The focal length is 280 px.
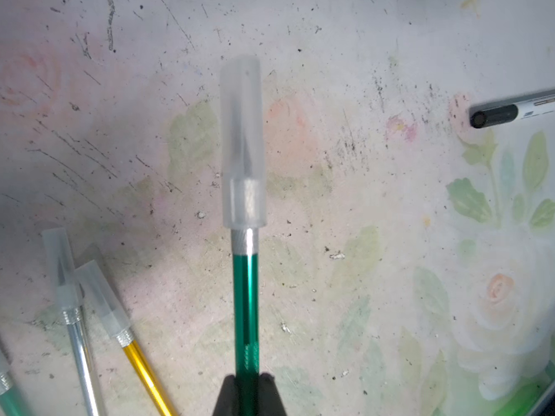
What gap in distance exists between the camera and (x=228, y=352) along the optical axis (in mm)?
167

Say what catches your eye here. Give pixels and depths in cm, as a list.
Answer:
- green knife (244, 298): 8.2 cm

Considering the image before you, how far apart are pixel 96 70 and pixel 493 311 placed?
330 millimetres

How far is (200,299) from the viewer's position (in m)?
0.162

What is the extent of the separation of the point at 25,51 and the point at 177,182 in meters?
0.095

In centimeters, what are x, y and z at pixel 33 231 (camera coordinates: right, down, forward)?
(-12.5, 1.1, 13.1)

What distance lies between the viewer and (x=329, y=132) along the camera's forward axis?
196 mm

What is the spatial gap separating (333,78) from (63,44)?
0.159 meters

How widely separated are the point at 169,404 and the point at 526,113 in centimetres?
32.7

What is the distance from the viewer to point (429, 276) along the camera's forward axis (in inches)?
8.88

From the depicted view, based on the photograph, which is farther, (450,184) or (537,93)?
(537,93)

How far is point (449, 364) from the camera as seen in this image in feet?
0.762

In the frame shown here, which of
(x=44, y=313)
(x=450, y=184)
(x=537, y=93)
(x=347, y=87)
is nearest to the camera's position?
(x=44, y=313)

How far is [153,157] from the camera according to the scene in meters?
0.153

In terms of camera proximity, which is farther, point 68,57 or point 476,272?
point 476,272

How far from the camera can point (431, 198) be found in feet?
0.745

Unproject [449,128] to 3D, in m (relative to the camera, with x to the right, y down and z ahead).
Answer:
(0.131, -0.056, 0.234)

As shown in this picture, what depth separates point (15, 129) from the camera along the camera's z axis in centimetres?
12.9
